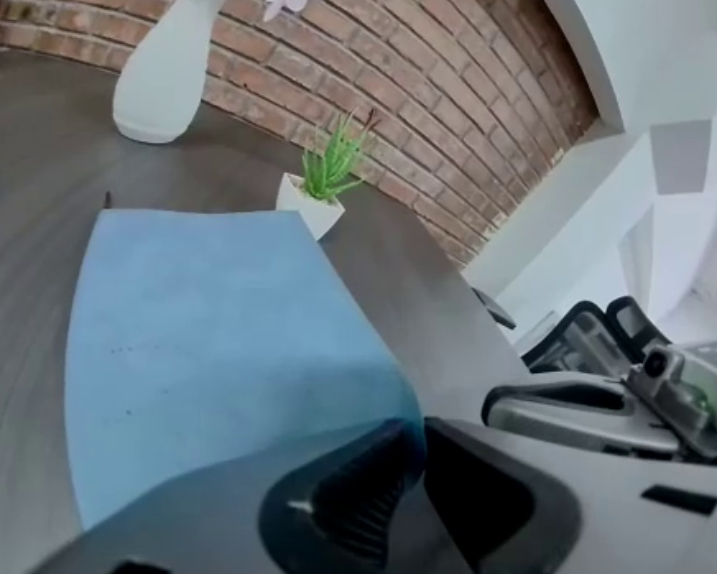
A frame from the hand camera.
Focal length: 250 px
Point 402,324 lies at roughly 24cm from the camera.
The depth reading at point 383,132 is 55cm.
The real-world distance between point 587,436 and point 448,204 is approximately 73cm.
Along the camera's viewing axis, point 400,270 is 33cm out.
